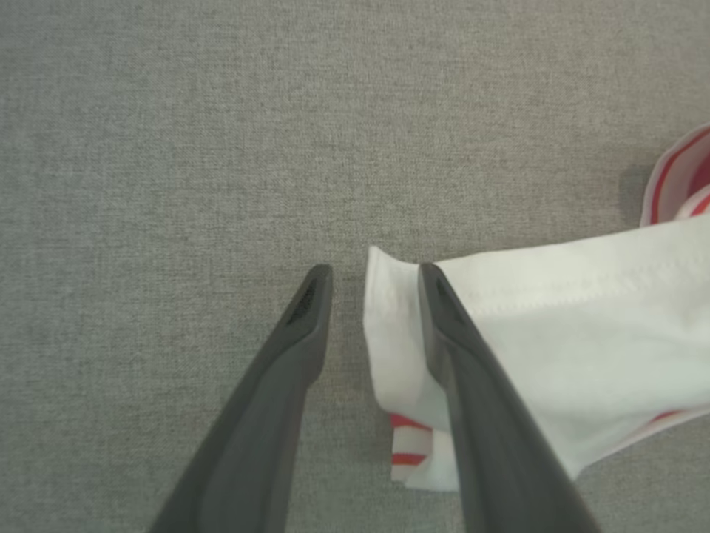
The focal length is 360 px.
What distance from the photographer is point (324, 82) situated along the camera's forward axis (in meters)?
0.147

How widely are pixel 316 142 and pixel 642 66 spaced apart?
0.164 meters

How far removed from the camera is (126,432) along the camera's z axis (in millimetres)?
132

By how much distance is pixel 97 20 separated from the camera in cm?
14.3

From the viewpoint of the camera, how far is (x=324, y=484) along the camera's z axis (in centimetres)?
13.9

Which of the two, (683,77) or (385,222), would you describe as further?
(683,77)

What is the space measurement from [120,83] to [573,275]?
0.591ft

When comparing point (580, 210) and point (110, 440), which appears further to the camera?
point (580, 210)

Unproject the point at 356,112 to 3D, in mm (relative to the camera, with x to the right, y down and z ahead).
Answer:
(1, -64, 147)

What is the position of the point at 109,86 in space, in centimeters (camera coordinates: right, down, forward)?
(-9.8, -7.2, 14.0)

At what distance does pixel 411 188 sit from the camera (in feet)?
0.480

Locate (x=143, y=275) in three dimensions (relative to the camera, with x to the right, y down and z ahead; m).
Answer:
(-0.078, 0.003, 0.135)

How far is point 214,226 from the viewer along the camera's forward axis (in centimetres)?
13.8

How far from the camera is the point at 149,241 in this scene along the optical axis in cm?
13.6

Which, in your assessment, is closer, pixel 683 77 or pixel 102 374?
pixel 102 374

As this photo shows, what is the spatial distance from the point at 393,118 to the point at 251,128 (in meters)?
0.058

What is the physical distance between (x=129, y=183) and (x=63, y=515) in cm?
12.4

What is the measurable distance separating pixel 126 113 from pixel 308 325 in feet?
0.397

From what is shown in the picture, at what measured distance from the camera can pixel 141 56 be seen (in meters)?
0.143

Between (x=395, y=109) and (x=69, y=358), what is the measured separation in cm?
15.7

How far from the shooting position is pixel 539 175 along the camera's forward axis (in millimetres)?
152
